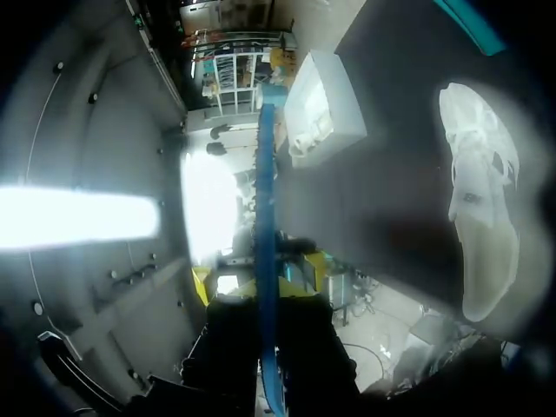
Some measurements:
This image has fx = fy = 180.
lens-to-spot at (225, 61) distance - 2.45 m.
3D dist the spot at (352, 142) to the spot at (293, 229) - 0.92 m.
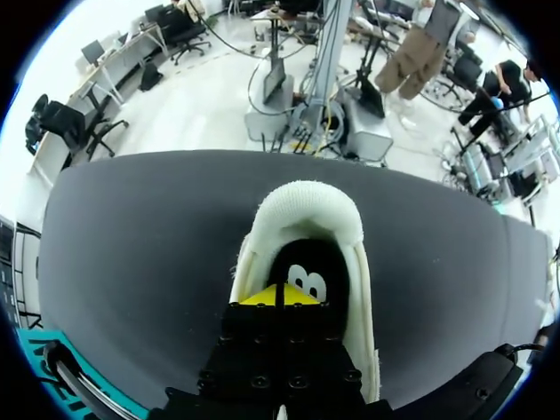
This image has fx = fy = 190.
lens-to-spot at (328, 235) distance - 0.10 m.
3D dist the spot at (234, 276) to the spot at (377, 225) - 0.16 m.
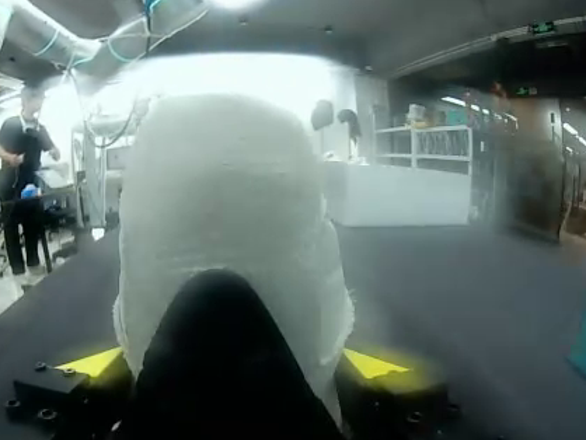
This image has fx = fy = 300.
lens-to-spot at (456, 160) distance - 3.27 m.
3D dist the spot at (192, 290) to the spot at (30, 202) - 2.29 m.
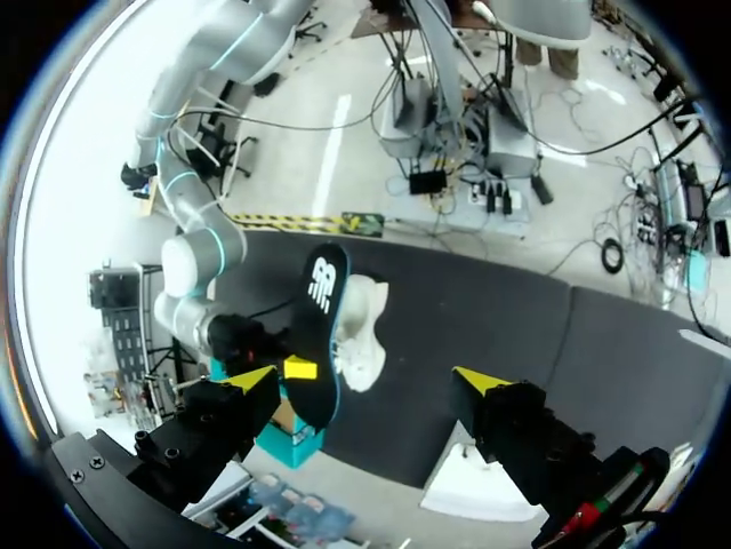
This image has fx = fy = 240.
lens-to-spot at (396, 300) distance - 0.57 m.
3D dist the spot at (411, 211) to the spot at (396, 300) - 0.78 m.
